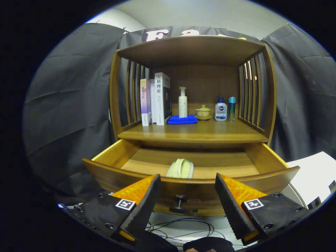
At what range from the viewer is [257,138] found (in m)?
0.270

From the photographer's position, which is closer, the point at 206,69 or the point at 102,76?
the point at 206,69

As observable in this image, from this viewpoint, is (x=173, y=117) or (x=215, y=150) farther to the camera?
(x=173, y=117)

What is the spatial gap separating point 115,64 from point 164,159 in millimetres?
473

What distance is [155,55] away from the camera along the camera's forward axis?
434mm

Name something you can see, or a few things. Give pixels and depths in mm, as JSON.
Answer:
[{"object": "pulled-out wooden drawer", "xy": [191, 182], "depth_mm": 157}, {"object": "pale yellow-green folded cloth", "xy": [180, 168], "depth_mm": 320}, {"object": "table", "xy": [191, 134], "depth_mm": 368}]

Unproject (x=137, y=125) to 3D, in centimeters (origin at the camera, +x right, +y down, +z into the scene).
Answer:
(-14.7, -0.4, 54.7)

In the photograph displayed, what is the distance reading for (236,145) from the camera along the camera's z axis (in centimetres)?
43.4

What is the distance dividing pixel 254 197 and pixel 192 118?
467 mm

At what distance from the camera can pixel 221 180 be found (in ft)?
0.347

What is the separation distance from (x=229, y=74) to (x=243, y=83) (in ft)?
0.343

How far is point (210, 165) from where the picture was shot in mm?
352

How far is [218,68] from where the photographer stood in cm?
55.0

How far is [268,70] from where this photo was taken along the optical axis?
0.222m

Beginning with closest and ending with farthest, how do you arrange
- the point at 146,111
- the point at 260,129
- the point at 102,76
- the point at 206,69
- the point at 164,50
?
the point at 260,129 < the point at 164,50 < the point at 146,111 < the point at 206,69 < the point at 102,76

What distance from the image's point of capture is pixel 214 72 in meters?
0.566

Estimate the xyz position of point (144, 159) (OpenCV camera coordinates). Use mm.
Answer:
(-96, 150, 431)

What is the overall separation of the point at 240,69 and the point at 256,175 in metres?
0.646
